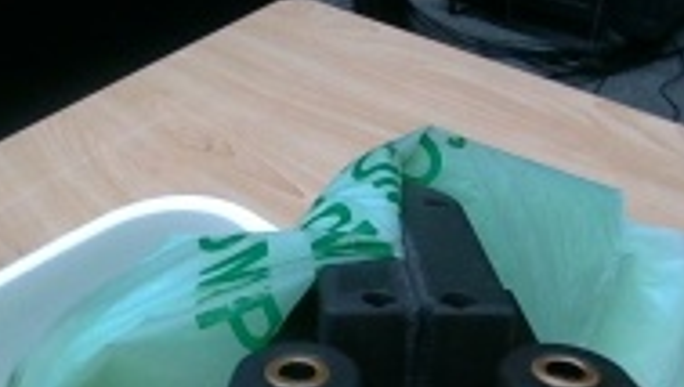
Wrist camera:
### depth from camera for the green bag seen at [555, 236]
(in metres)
0.136 metres

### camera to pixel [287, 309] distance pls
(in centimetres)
9.8 centimetres

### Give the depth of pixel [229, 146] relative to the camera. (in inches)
21.2 inches

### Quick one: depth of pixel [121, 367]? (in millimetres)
102 millimetres

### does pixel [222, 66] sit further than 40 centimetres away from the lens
yep

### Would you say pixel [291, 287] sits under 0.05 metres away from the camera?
nope

